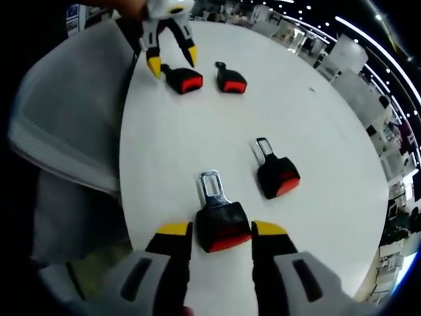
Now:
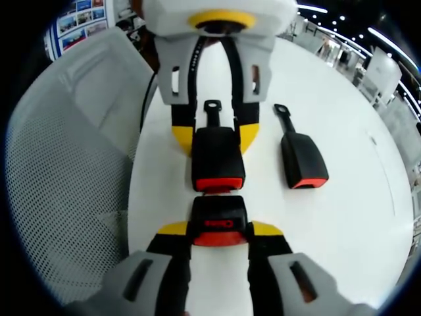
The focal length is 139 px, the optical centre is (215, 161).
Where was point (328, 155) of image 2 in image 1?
[255, 84]
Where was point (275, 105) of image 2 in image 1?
[216, 62]
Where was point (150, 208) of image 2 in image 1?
[139, 106]
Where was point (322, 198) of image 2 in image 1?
[249, 99]
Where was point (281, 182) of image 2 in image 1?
[217, 90]
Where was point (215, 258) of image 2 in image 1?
[179, 121]
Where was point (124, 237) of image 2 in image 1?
[117, 133]
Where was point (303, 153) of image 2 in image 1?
[228, 74]
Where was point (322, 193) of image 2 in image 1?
[249, 97]
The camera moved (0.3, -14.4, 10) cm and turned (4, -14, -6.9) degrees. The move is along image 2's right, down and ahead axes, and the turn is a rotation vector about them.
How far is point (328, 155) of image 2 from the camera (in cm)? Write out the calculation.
In image 1: (255, 84)
Lens distortion: too large to triangulate
Depth ≈ 17.3 cm
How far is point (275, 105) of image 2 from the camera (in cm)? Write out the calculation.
In image 1: (216, 62)
Lens distortion: too large to triangulate
Depth ≈ 21.7 cm
